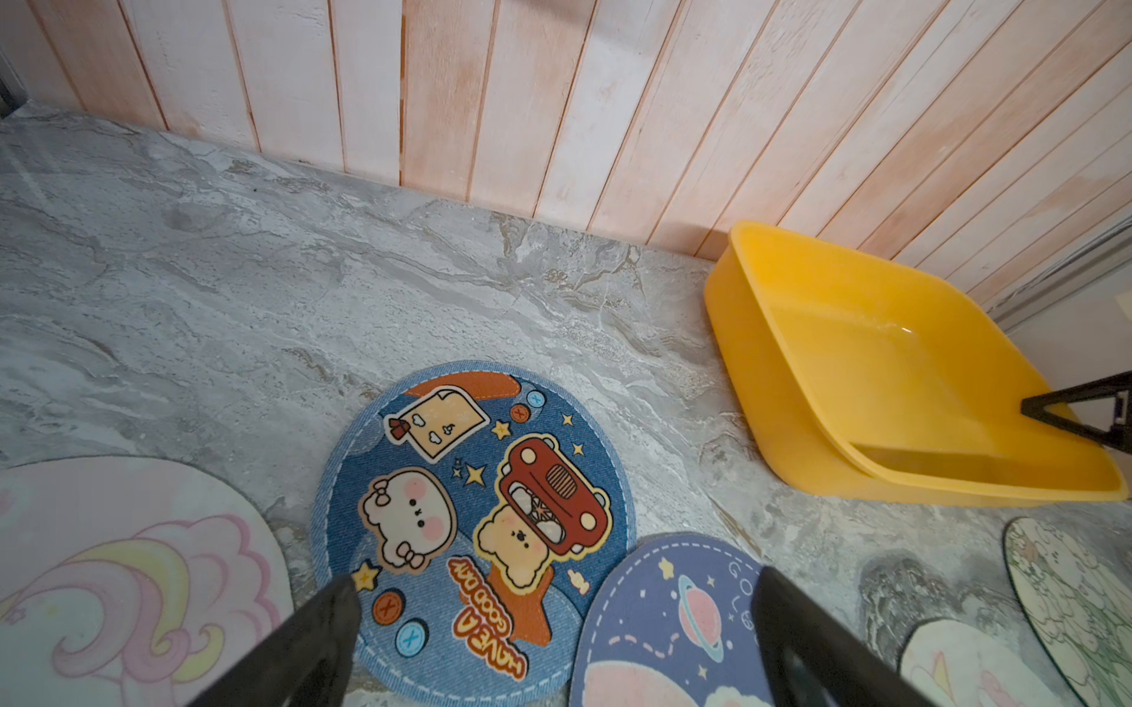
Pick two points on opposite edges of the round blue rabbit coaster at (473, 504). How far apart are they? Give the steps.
True span ≈ 16.0 cm
Edge pixels: (327, 465), (594, 595)
Span in the image = sqrt((594 - 327)^2 + (595 - 465)^2) = 297 px
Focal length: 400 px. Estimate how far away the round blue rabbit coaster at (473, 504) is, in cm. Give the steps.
Distance = focal length * true span / span in the image = 400 * 16.0 / 297 = 21.5 cm
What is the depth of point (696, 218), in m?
0.450
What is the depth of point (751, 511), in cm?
28.4
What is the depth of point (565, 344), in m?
0.318
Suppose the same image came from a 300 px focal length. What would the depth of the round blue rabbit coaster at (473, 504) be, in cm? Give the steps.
Distance = focal length * true span / span in the image = 300 * 16.0 / 297 = 16.2 cm
